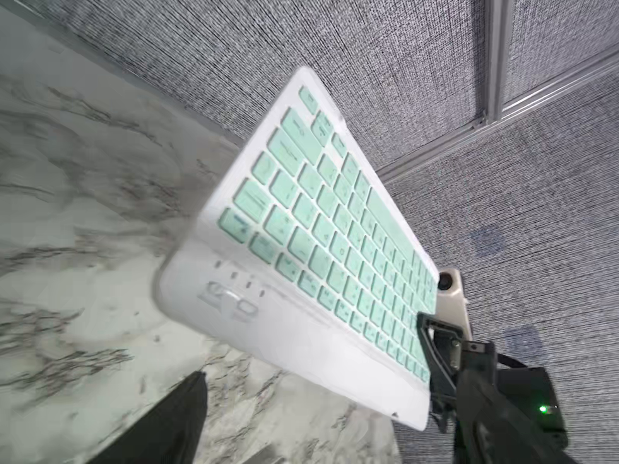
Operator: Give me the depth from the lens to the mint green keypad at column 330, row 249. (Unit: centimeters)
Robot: 15.7 cm
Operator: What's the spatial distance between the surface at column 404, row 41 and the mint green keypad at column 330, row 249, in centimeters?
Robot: 45.1 cm
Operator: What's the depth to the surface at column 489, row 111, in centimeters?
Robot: 58.1 cm
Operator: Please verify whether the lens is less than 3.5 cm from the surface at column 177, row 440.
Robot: no
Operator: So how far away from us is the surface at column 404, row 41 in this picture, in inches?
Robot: 17.4 in
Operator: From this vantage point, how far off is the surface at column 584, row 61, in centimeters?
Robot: 53.2 cm
